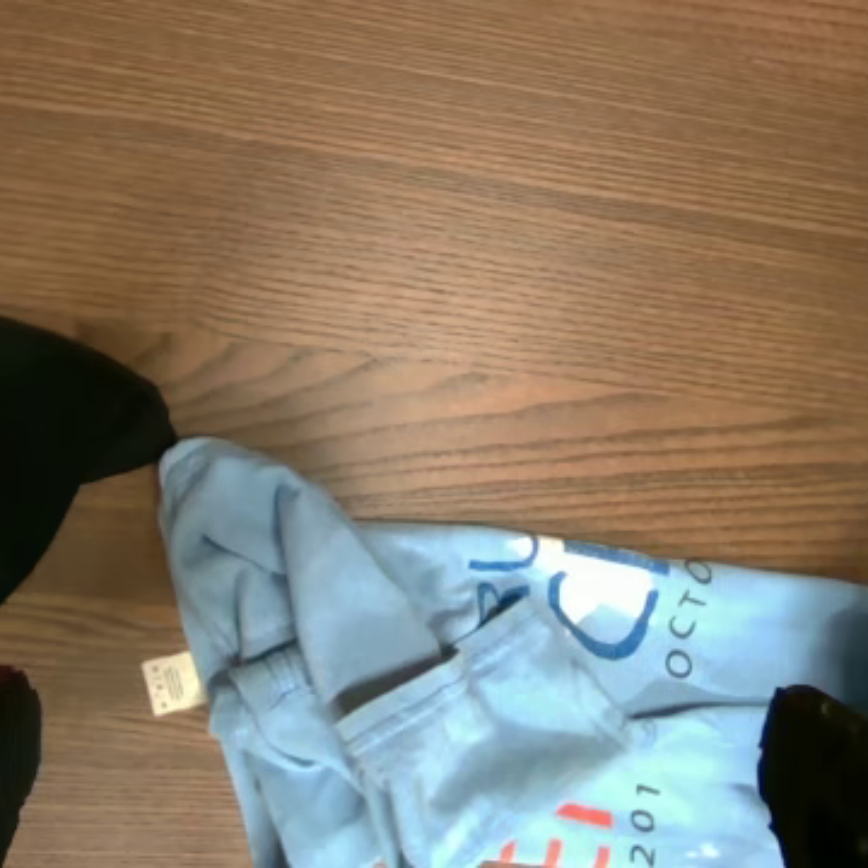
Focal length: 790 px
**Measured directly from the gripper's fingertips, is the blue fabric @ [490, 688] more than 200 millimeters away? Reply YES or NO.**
YES

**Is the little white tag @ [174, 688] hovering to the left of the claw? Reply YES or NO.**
YES

